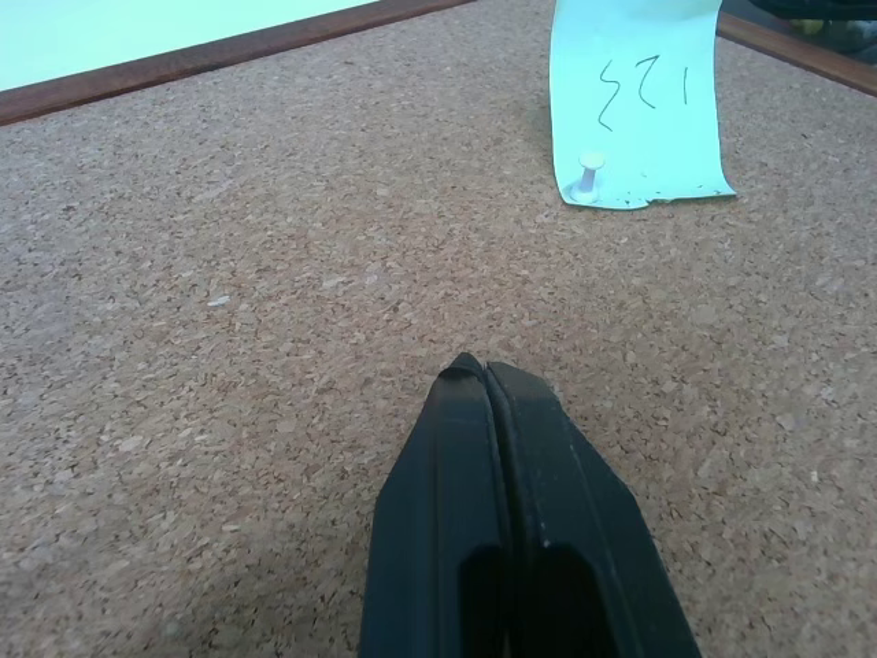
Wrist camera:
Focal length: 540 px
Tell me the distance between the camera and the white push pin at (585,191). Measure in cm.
Around 14.5 centimetres.
